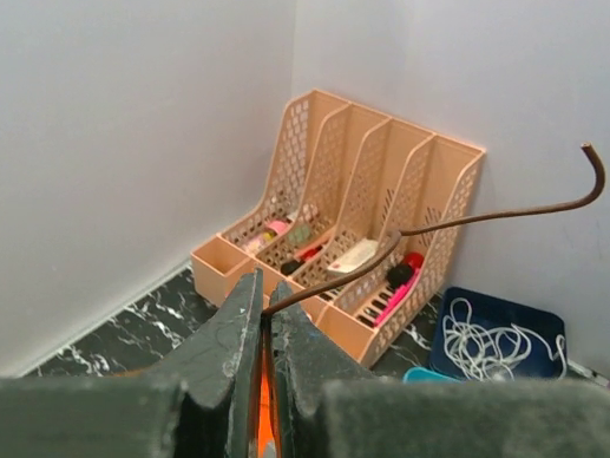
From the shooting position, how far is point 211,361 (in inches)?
3.22

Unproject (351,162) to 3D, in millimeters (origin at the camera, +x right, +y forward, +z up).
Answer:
(83, 944, 122)

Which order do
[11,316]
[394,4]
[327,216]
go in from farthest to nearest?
1. [327,216]
2. [394,4]
3. [11,316]

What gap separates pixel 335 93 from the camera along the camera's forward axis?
925 mm

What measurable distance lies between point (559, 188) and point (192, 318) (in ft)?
1.959

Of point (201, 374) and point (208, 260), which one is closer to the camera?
point (201, 374)

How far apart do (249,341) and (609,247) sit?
30.58 inches

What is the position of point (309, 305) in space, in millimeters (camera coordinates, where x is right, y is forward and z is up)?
(6, 790, -117)

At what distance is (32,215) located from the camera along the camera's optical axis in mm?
678

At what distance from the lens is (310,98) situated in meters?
0.920

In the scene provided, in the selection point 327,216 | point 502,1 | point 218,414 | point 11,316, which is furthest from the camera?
point 327,216

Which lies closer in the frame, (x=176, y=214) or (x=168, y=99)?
(x=168, y=99)

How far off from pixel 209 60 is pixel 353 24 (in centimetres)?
24.3

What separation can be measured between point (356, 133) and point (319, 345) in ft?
2.754

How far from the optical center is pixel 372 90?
2.854 feet

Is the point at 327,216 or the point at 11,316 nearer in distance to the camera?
the point at 11,316

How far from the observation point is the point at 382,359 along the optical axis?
808 mm

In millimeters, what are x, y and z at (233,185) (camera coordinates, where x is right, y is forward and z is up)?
(-142, 992, 84)

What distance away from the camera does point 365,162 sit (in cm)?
87.0

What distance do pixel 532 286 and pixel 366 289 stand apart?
266 mm

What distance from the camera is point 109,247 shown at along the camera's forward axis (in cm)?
81.1

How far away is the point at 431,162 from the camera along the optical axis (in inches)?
33.13

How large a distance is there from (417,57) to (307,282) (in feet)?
1.327
